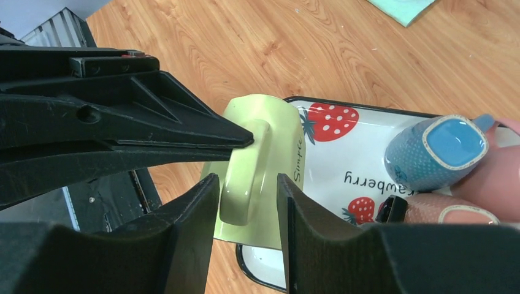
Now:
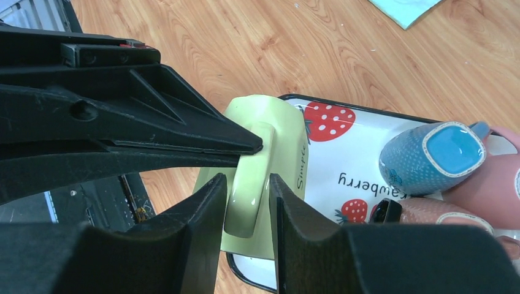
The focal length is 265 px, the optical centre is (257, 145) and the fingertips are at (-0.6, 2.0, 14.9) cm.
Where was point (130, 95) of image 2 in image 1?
[132, 100]
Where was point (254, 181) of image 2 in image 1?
[246, 172]
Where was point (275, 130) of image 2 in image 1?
[270, 126]
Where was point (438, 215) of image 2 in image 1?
[441, 208]
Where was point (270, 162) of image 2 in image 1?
[262, 154]
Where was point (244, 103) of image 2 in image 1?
[241, 103]
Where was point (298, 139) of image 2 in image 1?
[294, 134]
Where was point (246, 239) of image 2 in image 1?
[242, 227]
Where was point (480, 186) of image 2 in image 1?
[486, 179]
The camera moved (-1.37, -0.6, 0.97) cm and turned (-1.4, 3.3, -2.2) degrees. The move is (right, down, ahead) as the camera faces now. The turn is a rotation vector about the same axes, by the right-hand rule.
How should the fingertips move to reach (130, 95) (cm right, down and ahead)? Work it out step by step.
In image 1: (132, 100)
Lens distortion: small
With the camera's turn undone = (132, 100) rotated by (1.4, -3.3, 2.2) degrees = (114, 87)
Shift in x = 114 - 130 = -16 px
Pixels from centre = 114 - 257 = -143 px
Depth = (focal length · move right - pixels from centre · move ahead) / shift = (265 · (-1.37) - (-143) · 0.97) / (-16) = (-363.05 - (-138.71)) / (-16) = -224.34 / (-16) = 14.0 cm
Right of the camera = (x - centre x) · depth / focal length = (130 - 257) · 14.0 / 265 = -6.7 cm
Down from the camera = (y - centre y) · depth / focal length = (95 - 145) · 14.0 / 265 = -2.6 cm
From the fingertips = (right, down, depth) - fingertips = (-6.7, -2.6, 14.0) - (-0.6, 2.0, 14.9) = (-6.1, -4.6, -0.9) cm
Between the fingers? no
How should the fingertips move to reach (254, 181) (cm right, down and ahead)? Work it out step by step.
In image 1: (246, 172)
Lens distortion: small
With the camera's turn undone = (246, 172) rotated by (1.4, -3.3, 2.2) degrees = (230, 165)
Shift in x = 230 - 254 = -24 px
Pixels from centre = 230 - 257 = -27 px
Depth = (focal length · move right - pixels from centre · move ahead) / shift = (265 · (-1.37) - (-27) · 0.97) / (-24) = (-363.05 - (-26.19)) / (-24) = -336.86 / (-24) = 14.0 cm
Right of the camera = (x - centre x) · depth / focal length = (254 - 257) · 14.0 / 265 = -0.2 cm
Down from the camera = (y - centre y) · depth / focal length = (181 - 145) · 14.0 / 265 = 1.9 cm
From the fingertips = (right, down, depth) - fingertips = (-0.2, 1.9, 14.0) - (-0.6, 2.0, 14.9) = (0.4, -0.1, -0.9) cm
Between the fingers? yes
